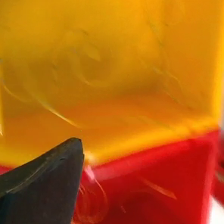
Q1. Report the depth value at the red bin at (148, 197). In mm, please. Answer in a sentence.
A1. The distance from the camera to the red bin at (148, 197) is 318 mm.

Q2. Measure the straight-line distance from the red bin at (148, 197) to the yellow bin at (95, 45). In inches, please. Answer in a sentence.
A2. Measured point to point, the red bin at (148, 197) and the yellow bin at (95, 45) are 6.7 in apart.

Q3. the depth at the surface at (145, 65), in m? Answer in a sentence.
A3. The depth of the surface at (145, 65) is 0.272 m.

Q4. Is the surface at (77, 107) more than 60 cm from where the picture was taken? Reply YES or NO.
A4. NO.

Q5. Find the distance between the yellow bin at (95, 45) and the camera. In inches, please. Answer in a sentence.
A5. The yellow bin at (95, 45) appears at a camera distance of 9.6 in.

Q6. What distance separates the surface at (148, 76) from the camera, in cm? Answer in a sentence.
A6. Relative to the camera, the surface at (148, 76) sits at a depth of 27.7 cm.

